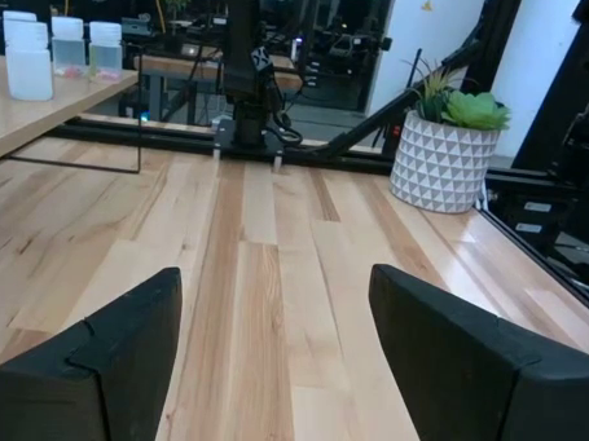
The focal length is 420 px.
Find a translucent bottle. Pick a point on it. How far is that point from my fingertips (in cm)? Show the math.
Where the fingertips would meet: pixel (276, 285), depth ≈ 11.0 cm
Translucent bottle: pixel (67, 26), depth ≈ 42.8 cm
Forward = object depth − fingertip depth = 42.8 − 11.0 = 31.8 cm
Right of the fingertips ≈ -18.4 cm
Down from the fingertips ≈ -21.1 cm
Distance = √(forward² + right² + down²) = √(31.8² + (-18.4)² + (-21.1)²) = 42.4 cm
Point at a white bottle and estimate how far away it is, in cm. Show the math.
Position in the image: (27, 51)
Edges: (6, 63), (49, 60)
Size in the image = √((49 − 6)² + (63 − 60)²) = 43 px
Actual size ≈ 3.5 cm
Distance = focal length × actual size / size in the image = 420 × 3.5 / 43 = 34.2 cm
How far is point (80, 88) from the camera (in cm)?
42.2
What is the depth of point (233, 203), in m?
0.57
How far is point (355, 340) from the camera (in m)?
0.34
